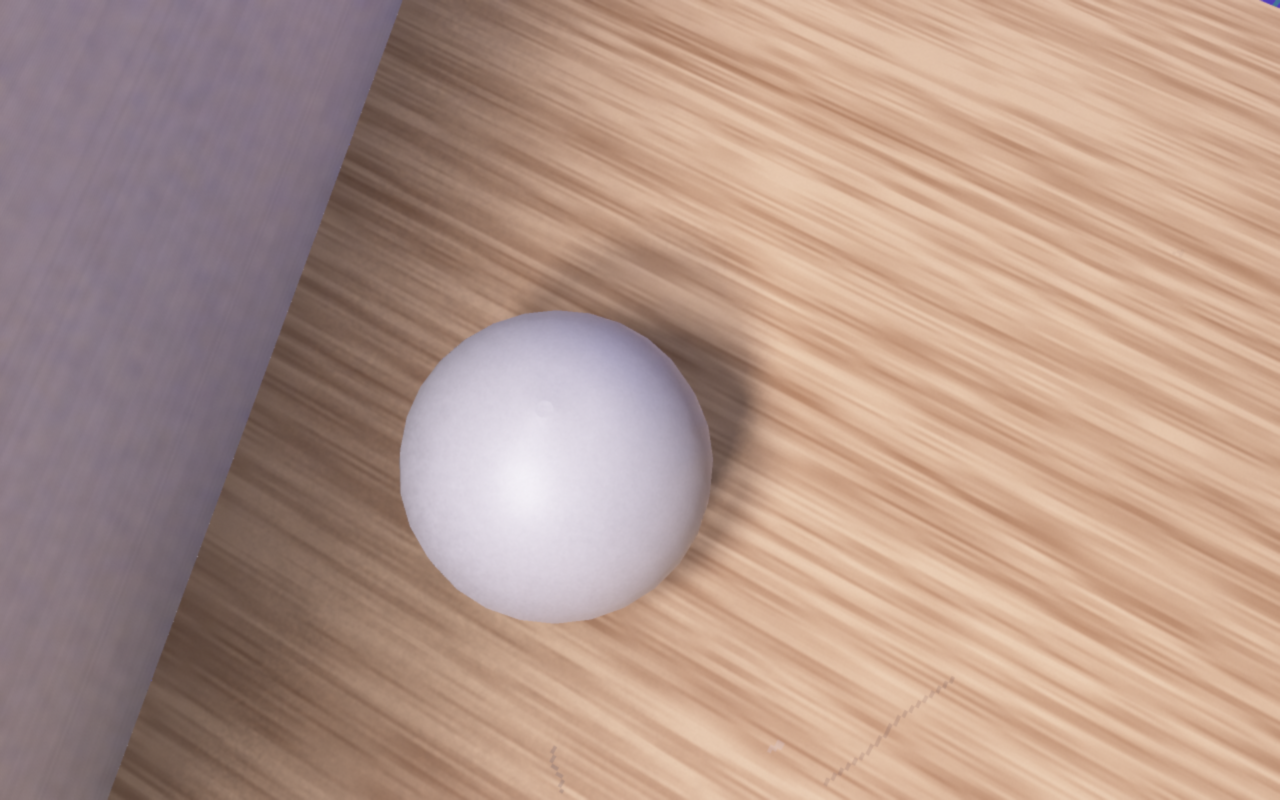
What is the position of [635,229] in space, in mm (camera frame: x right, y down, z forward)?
(-1, -39, 257)

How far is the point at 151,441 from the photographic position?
202mm

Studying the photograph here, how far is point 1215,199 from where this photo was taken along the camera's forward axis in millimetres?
259

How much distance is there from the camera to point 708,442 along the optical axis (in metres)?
0.201

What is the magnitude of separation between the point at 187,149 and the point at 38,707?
0.096 meters

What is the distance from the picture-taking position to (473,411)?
182 millimetres

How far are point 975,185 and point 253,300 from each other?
16.3 cm

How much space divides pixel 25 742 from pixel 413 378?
0.100 m

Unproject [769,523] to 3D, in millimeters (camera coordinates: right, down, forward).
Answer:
(27, 25, 231)

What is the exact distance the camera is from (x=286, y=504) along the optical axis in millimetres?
233

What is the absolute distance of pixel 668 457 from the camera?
0.186 metres

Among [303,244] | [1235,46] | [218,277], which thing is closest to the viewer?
[218,277]

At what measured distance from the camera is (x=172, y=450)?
21.0 centimetres

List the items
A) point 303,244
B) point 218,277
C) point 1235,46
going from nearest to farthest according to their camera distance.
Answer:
point 218,277 < point 303,244 < point 1235,46

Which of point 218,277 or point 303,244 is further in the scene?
point 303,244

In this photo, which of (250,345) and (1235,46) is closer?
(250,345)

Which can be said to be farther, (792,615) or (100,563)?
(792,615)

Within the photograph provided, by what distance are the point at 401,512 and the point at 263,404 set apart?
0.040 meters

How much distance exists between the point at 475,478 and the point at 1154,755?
0.140m

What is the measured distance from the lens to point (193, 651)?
0.222 m

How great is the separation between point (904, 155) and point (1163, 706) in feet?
0.431

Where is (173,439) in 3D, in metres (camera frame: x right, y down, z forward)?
(-0.087, 0.007, 0.210)

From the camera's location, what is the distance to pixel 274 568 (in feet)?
0.748
